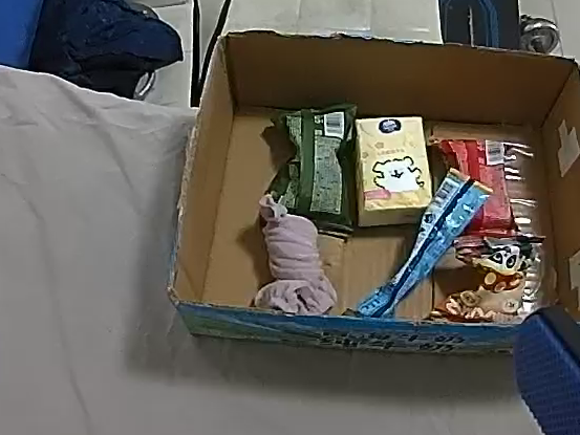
Input: Is the yellow tissue pack too wide to go between the gripper's fingers at their full opening of 8 centimeters? Yes or no?
Output: No
Input: Which direction on screen, down or up, brings the yellow tissue pack to the pinkish-grey cloth at (35, 301)?
Output: down
Input: With the pink rolled cloth at (296, 269) as the reference, is the red packet at (475, 170) to its left or right in the image?
Output: right
Input: From the camera's view, compared with the red packet at (475, 170), is the green packet at (317, 167) right or left?
Output: left
Input: in this photo, which way does the cartoon snack bag at (491, 275) have to slide to end up at the pinkish-grey cloth at (35, 301): right or left?
Output: left
